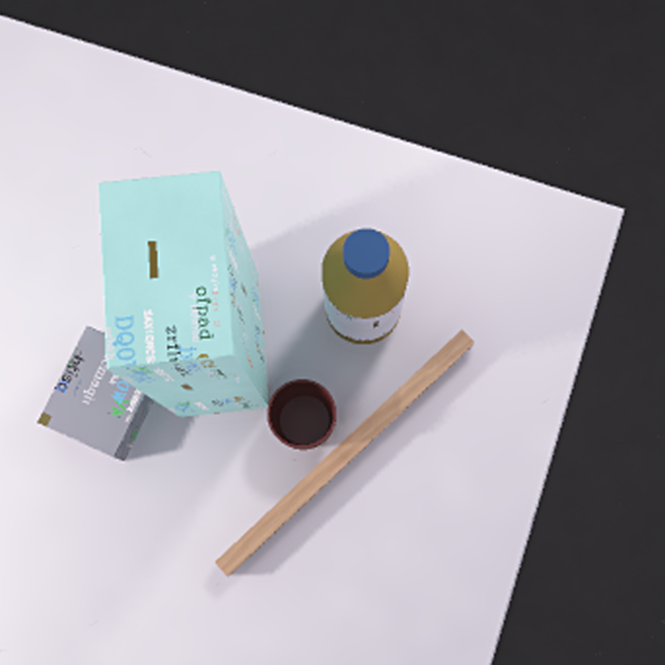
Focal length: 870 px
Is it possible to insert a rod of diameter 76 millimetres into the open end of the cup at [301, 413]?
Nope
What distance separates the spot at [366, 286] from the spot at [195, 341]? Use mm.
Approximately 141 millimetres
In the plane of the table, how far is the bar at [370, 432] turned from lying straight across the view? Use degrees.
Approximately 43°
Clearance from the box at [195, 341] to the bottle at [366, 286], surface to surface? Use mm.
Approximately 51 millimetres
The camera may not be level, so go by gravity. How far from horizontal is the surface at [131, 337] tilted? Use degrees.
Approximately 0°
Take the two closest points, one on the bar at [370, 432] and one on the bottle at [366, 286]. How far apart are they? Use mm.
Approximately 38 millimetres
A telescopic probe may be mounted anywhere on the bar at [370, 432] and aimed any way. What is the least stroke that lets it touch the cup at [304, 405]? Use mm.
Approximately 9 millimetres
